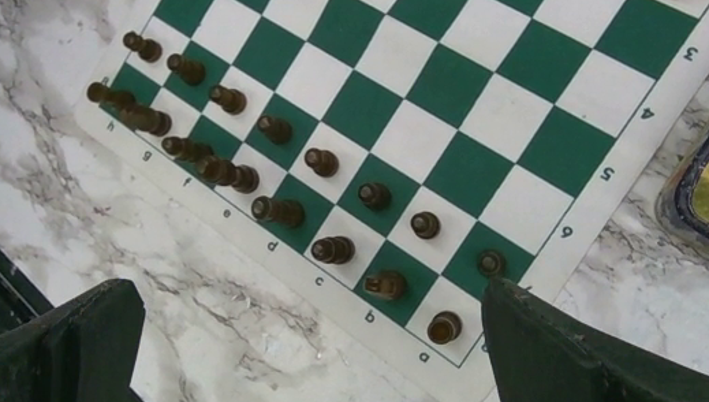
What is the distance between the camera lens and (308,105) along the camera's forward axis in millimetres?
367

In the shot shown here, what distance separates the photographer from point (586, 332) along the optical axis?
10.5cm

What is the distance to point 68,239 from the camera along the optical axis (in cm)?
40.8

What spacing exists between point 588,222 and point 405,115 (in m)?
0.116

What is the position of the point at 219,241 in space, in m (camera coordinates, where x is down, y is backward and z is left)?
(0.026, -0.376, 0.086)

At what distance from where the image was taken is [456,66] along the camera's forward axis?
34.4 centimetres

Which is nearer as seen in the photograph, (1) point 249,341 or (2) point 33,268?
(1) point 249,341

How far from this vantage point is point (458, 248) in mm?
334

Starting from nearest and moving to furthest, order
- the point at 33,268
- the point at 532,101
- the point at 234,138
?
the point at 532,101, the point at 234,138, the point at 33,268

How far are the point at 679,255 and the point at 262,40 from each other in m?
0.269

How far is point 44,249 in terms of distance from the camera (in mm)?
414

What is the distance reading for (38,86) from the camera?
1.404 feet

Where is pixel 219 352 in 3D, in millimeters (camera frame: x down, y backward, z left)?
(95, -369, 85)

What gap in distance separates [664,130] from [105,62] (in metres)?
0.355

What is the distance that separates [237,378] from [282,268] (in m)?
0.075

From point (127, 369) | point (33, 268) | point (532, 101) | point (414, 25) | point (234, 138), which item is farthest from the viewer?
point (33, 268)

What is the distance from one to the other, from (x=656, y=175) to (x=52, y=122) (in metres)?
0.393

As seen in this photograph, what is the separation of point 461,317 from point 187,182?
193 millimetres

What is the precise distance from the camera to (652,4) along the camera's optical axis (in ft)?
1.049

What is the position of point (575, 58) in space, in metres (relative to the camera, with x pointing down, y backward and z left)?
(-0.077, -0.327, -0.120)

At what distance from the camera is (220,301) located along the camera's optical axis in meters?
0.371

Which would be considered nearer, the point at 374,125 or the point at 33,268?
the point at 374,125

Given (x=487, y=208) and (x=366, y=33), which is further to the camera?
(x=366, y=33)
